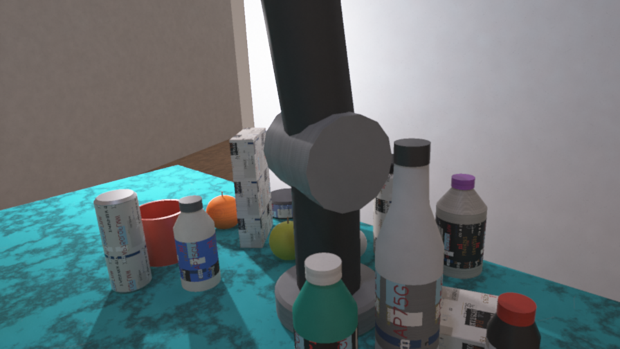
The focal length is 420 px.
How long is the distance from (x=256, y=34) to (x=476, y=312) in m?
1.052

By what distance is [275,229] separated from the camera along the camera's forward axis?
0.626 metres

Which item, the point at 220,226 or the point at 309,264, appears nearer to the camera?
the point at 309,264

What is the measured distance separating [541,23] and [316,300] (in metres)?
0.687

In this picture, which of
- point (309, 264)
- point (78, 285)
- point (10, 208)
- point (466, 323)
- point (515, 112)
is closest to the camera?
point (309, 264)

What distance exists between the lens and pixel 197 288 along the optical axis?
56.6 cm

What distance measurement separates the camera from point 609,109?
2.334ft

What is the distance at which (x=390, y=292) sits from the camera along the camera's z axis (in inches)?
14.36

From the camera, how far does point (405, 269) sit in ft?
1.151

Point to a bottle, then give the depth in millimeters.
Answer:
[324,307], 333 millimeters

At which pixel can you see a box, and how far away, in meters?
(251, 187), 0.651 meters

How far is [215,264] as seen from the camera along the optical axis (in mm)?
575

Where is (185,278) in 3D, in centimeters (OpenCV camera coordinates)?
(-16.8, 14.0, 56.6)

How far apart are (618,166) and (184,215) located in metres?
0.718

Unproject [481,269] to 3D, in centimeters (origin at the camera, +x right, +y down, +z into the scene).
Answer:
(23.8, 13.2, 58.3)

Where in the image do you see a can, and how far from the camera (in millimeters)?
(123,240), 546 millimeters

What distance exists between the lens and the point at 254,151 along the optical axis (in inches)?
24.95

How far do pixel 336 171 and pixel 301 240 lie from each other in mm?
102

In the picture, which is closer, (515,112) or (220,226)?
(220,226)

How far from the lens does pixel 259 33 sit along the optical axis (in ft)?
4.127
